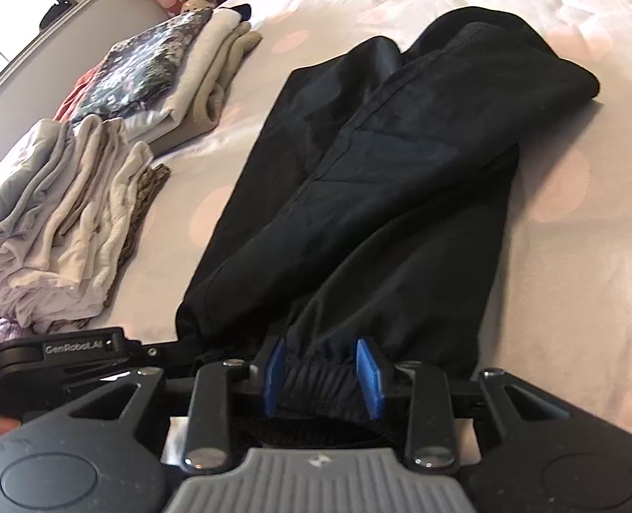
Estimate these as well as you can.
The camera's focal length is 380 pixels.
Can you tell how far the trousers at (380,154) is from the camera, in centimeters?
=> The depth is 23 centimeters.
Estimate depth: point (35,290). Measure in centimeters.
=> The depth is 38 centimeters.
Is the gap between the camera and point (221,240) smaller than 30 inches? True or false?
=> true
